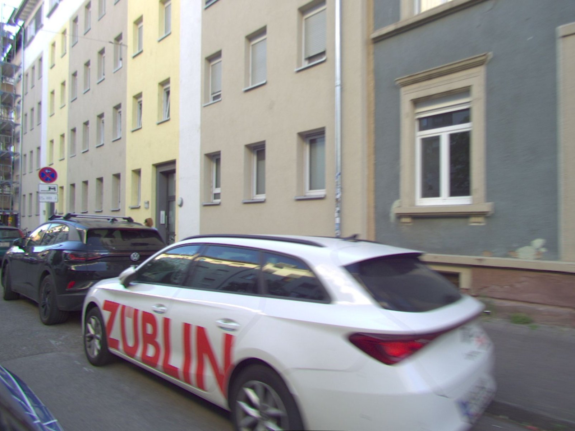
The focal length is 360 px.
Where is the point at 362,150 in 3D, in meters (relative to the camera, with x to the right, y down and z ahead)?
(1.41, -1.19, 6.65)

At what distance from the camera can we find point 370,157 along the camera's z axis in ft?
22.2

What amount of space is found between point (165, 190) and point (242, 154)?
469cm

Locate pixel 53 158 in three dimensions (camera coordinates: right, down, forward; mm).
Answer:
(-13522, -3181, 21461)

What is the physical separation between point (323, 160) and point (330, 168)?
275mm

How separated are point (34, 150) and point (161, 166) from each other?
1669cm

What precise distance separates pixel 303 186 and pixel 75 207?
49.8 feet

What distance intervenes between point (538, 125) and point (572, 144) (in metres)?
0.51

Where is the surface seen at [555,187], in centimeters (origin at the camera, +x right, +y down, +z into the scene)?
(367, -37, 474)

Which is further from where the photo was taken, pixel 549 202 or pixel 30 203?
pixel 30 203

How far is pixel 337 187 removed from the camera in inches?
277

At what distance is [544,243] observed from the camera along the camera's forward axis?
4786 mm

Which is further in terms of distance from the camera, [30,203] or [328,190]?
[30,203]

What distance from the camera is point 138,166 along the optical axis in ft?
43.6

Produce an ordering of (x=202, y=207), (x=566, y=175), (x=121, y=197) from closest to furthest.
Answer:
(x=566, y=175) → (x=202, y=207) → (x=121, y=197)

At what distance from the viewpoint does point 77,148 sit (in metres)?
18.1

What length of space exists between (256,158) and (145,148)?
5611mm

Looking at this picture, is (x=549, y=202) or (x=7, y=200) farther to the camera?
(x=7, y=200)

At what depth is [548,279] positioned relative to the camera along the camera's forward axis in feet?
15.6

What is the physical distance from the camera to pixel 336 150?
23.2ft

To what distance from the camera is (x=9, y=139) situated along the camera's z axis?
2581 centimetres

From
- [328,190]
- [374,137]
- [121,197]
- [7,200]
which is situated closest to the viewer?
[374,137]

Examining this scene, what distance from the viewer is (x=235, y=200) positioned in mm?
9268
